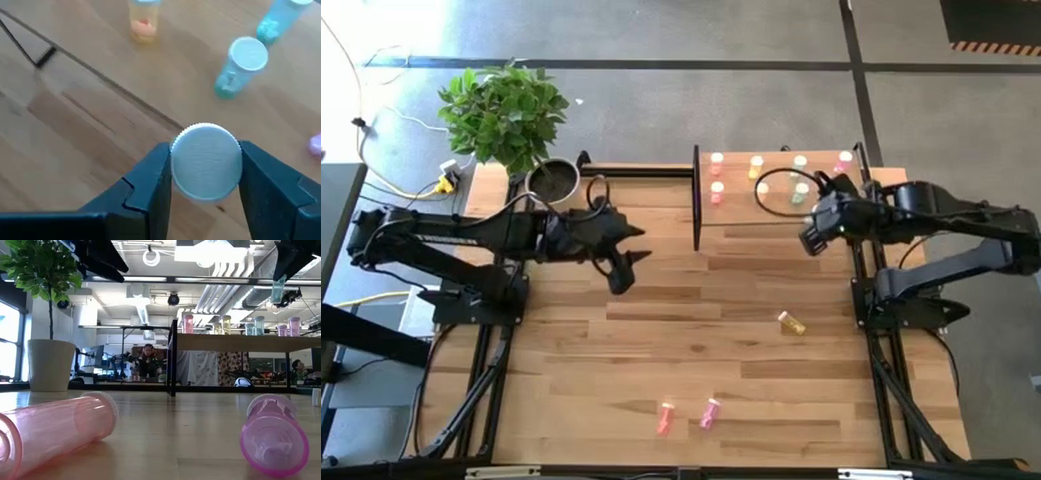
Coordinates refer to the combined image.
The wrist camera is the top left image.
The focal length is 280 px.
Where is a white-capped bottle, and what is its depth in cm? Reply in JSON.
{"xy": [206, 161], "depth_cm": 9.6}
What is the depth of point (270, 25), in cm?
25.2
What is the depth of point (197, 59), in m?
0.256
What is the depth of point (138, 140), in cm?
37.7
